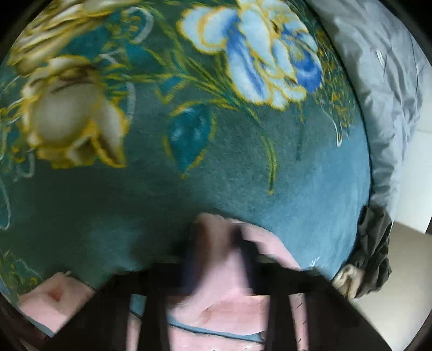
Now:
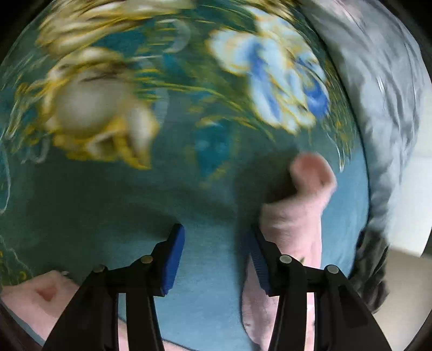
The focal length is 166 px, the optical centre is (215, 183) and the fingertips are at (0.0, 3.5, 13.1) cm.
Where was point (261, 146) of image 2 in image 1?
[243, 127]
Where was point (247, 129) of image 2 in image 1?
[225, 110]
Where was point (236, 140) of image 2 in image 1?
[213, 124]
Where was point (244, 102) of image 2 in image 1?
[221, 82]
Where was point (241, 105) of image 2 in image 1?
[218, 86]
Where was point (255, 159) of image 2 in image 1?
[236, 142]
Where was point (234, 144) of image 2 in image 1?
[212, 128]
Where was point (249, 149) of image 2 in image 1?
[229, 132]
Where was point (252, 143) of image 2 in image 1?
[232, 125]
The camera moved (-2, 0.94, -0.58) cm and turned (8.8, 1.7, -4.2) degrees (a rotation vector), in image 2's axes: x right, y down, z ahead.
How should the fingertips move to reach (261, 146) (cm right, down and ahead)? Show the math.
Match in image 1: (243, 127)
Lens distortion: small
Corrected for the turn = (243, 127) rotated by (-8.8, -1.7, 4.2) degrees = (240, 156)
Disparity in x = 240 - 261 = -21 px
Pixels from centre = 240 - 215 = 25 px
Depth = (focal length * move right - pixels from centre * move ahead) / disparity = (166 * (-2) - 25 * (-0.58)) / (-21) = (-332 - (-14.5)) / (-21) = -317.5 / (-21) = 15.1 cm
Right of the camera ~ 4.4 cm
Down from the camera ~ -3.6 cm
Offset = (right, down, depth) - fingertips = (4.4, -3.6, 15.1) - (0.0, 3.5, 13.1) = (4.4, -7.1, 2.0) cm
Between the fingers? no
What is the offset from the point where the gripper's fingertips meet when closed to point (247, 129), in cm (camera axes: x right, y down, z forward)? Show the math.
Match in image 1: (225, 110)
Lens distortion: small
Corrected for the turn = (225, 110) rotated by (-8.8, -1.7, 4.2) degrees = (224, 139)
Disparity in x = 224 - 247 = -23 px
Pixels from centre = 224 - 215 = 9 px
Depth = (focal length * move right - pixels from centre * move ahead) / disparity = (166 * (-2) - 9 * (-0.58)) / (-23) = (-332 - (-5.22)) / (-23) = -326.78 / (-23) = 14.2 cm
Right of the camera ~ 2.9 cm
Down from the camera ~ -4.9 cm
Offset = (right, down, depth) - fingertips = (2.9, -4.9, 14.2) - (0.0, 3.5, 13.1) = (2.9, -8.4, 1.1) cm
Between the fingers? no
